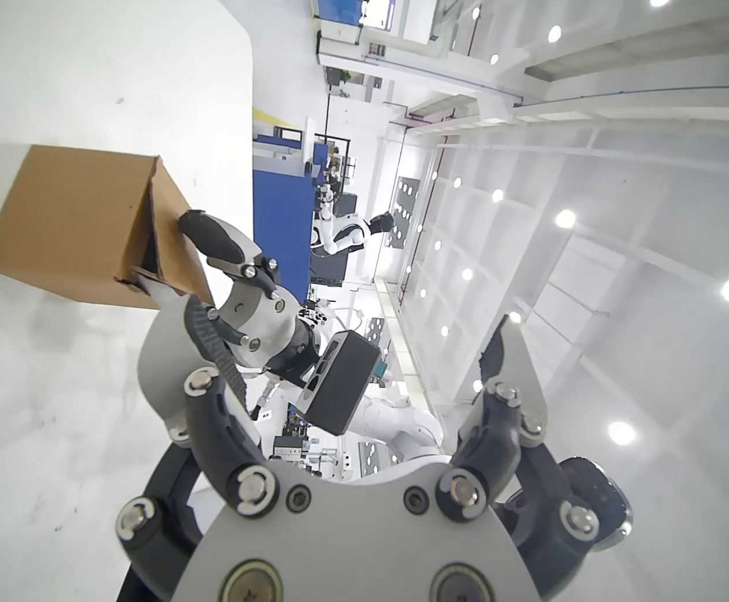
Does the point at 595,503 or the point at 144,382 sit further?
the point at 595,503

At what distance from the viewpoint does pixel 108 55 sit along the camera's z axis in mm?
192

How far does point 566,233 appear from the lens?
309.24 inches

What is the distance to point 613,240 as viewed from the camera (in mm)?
6859

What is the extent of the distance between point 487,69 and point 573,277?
5763mm

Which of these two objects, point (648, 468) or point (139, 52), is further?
point (648, 468)

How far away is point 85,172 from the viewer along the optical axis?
0.477 ft

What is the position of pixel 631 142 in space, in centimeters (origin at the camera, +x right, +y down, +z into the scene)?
(634.0, -377.4, 626.2)

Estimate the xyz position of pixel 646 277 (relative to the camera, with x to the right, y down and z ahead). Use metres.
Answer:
(6.619, -0.556, 6.282)

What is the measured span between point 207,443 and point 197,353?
2.8 centimetres

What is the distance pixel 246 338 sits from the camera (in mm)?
213

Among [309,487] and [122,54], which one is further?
[122,54]

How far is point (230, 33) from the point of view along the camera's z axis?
403 millimetres

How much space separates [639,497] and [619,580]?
1.816 metres

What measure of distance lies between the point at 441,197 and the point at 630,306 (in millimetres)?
5968

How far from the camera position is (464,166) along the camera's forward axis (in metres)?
9.155

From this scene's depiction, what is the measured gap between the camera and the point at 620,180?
6.808 m
